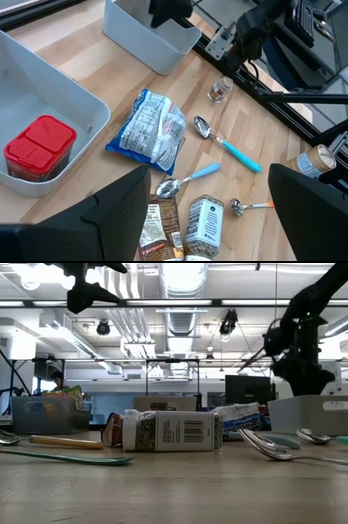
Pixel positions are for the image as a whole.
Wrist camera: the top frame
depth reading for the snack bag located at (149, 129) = 382 mm
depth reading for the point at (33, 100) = 369 mm
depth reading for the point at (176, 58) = 494 mm
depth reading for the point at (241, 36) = 578 mm
